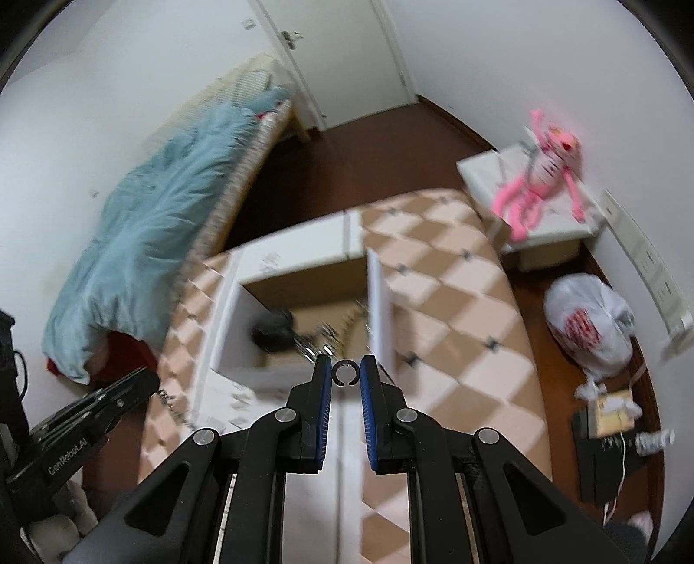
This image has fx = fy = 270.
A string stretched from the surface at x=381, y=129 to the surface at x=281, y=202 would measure 95.9 centimeters.
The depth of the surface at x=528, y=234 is 49.7 centimeters.
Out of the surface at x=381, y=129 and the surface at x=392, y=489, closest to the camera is the surface at x=392, y=489.
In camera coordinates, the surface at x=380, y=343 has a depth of 20.7 centimeters.
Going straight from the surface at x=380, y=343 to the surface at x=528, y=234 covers 51.8 centimeters.
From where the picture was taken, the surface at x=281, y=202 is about 152.3 centimeters away.
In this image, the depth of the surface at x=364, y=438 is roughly 23.2 centimeters.
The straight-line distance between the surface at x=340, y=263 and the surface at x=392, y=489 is 23.4 centimeters.
